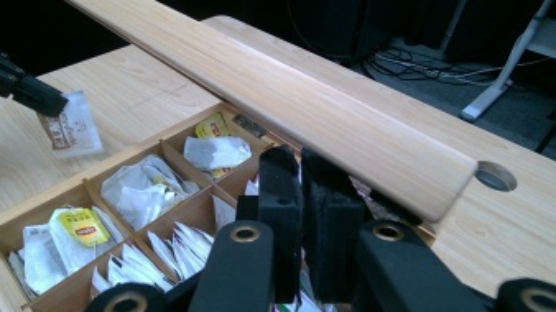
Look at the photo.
Q: Output the position of the yellow tag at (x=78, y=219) relative to the camera: x, y, z in millimetres, axes x right, y down, z forward.
A: (-135, 50, 256)
Q: Using a camera-centered coordinate system with x right, y down, z forward, where is the white tea packet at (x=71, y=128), in millimetres?
A: (-192, -21, 354)
